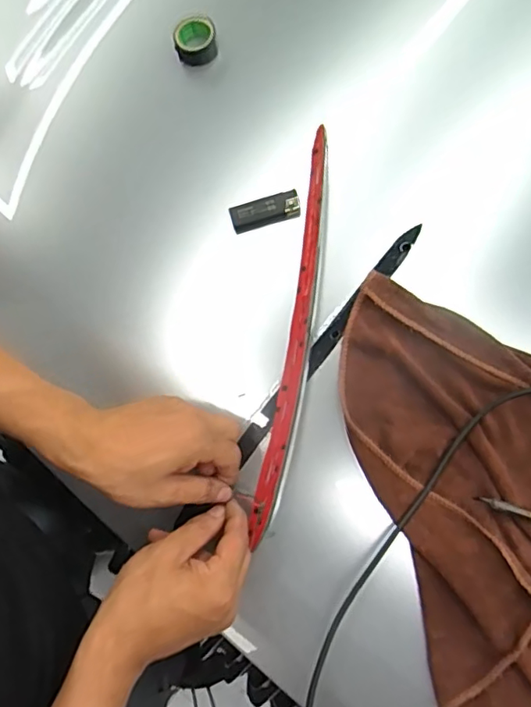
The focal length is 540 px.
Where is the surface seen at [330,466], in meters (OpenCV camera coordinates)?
(0.114, 0.197, 0.946)

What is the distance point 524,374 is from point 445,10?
74.87 inches

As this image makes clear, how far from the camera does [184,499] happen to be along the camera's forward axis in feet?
1.38

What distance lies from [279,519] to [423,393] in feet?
1.76

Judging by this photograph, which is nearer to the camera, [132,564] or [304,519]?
[132,564]

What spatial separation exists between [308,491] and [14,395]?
0.65m

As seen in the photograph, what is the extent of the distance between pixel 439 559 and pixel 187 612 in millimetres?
212

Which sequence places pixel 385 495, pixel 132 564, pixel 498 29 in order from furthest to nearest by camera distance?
pixel 498 29, pixel 385 495, pixel 132 564

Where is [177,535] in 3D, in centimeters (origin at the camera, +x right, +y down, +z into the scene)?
(-6.9, 14.4, 42.7)

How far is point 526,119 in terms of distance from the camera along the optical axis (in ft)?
6.52

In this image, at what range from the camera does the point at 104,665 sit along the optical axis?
0.36m

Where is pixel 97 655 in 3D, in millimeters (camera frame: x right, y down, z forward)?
(-114, 205, 367)

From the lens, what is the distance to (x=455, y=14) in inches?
73.57

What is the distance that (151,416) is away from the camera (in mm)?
420

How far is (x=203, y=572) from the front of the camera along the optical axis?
1.320ft

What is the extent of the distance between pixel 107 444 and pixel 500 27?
7.290ft

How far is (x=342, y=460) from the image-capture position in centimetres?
94.3

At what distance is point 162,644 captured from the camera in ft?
1.28

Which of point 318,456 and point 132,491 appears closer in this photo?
point 132,491

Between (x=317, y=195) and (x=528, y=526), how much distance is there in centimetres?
33.8

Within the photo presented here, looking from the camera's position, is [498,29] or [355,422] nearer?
[355,422]

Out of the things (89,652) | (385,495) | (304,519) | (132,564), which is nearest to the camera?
(89,652)

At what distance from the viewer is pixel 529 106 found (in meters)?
2.00
